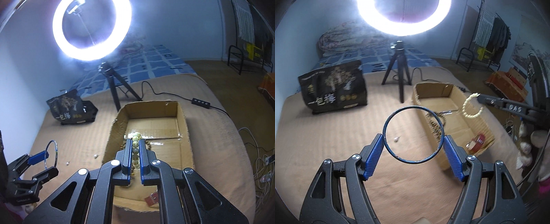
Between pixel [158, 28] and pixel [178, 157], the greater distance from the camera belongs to pixel [158, 28].
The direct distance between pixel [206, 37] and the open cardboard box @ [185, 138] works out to 1.77 m.
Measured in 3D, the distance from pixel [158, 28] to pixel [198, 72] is 0.80 m.
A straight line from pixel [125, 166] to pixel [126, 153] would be 0.02 m long.
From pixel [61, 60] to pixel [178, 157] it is 1.13 m.
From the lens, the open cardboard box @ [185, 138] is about 0.21 m away.
